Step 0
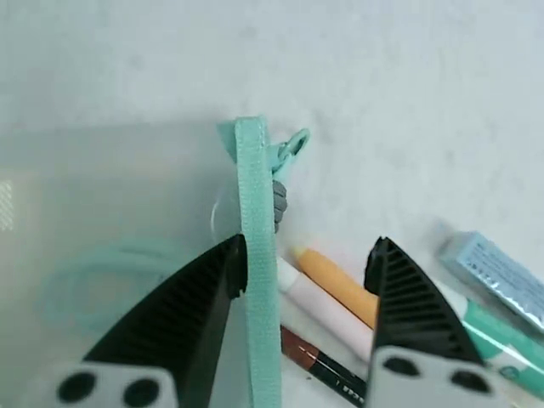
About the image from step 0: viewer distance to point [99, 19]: 21cm
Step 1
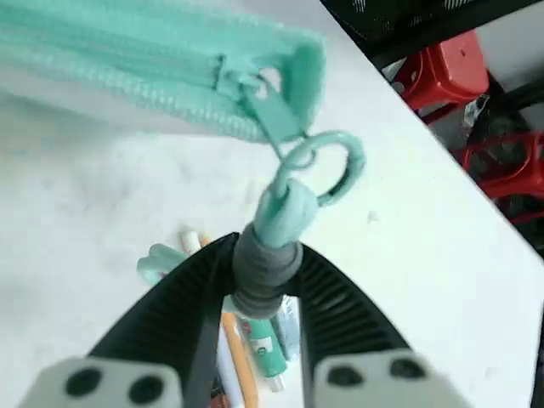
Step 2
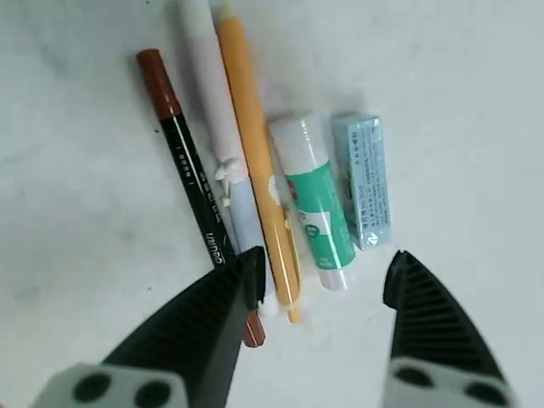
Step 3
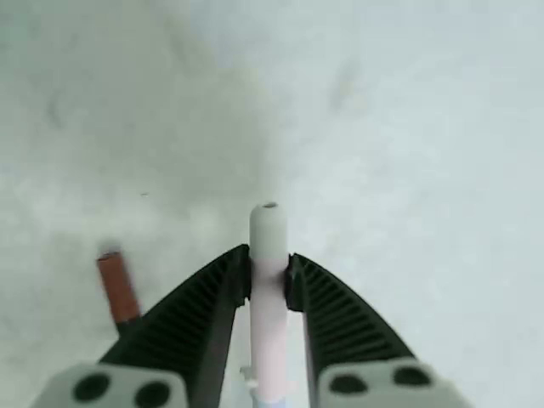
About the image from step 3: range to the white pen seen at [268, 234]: 12cm
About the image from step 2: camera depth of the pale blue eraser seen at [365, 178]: 17cm
